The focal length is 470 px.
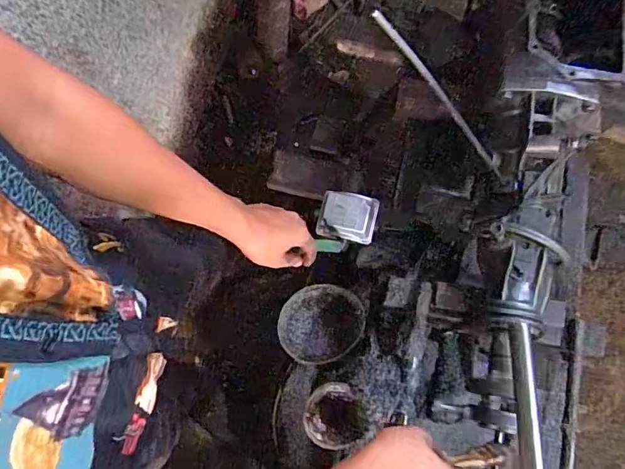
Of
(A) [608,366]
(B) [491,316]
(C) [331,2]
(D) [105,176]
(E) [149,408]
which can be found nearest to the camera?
(D) [105,176]

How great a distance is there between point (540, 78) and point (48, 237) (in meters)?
0.58

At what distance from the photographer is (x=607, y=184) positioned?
1367 mm

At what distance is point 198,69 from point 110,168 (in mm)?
1086

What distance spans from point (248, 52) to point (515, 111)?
106.0 centimetres

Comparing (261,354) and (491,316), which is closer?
(491,316)

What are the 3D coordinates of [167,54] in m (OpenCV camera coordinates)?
(-0.363, -0.451, 1.182)

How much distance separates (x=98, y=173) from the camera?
0.39m

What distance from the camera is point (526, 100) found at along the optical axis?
611mm

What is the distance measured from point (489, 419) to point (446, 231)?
10.10 inches

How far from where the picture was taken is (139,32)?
3.334ft

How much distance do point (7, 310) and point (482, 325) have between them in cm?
49.4

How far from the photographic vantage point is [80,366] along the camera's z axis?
13.49 inches

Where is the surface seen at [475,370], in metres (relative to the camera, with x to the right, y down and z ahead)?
(0.193, 0.162, 0.559)

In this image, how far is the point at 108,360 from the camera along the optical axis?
1.210 feet

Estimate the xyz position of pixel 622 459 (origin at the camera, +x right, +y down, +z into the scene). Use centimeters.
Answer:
(80.8, 58.6, 122.6)

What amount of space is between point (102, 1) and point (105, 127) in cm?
64.1

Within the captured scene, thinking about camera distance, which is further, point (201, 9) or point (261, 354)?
point (201, 9)

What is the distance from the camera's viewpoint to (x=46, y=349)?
31.2 centimetres

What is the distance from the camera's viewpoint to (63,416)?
338 mm

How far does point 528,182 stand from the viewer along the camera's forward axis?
0.59 metres

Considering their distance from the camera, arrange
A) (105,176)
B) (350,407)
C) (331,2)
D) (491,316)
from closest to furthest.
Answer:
1. (105,176)
2. (491,316)
3. (350,407)
4. (331,2)

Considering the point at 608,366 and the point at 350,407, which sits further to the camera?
the point at 608,366
